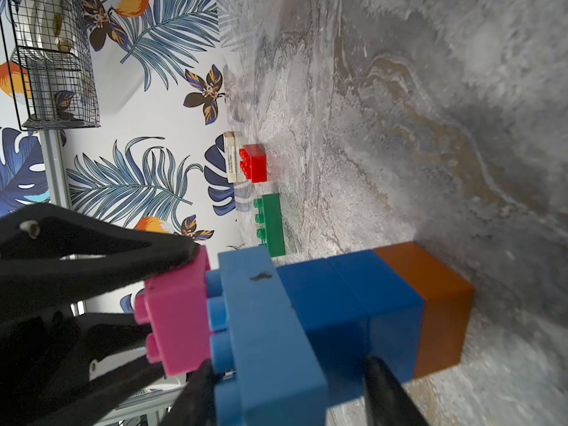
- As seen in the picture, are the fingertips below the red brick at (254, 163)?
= yes
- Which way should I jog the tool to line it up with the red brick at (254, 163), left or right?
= left
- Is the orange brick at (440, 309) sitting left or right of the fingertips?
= right
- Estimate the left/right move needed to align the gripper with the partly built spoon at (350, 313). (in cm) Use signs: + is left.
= -1.5
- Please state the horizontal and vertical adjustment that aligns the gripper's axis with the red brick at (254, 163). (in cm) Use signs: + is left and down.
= [5.2, 4.0]
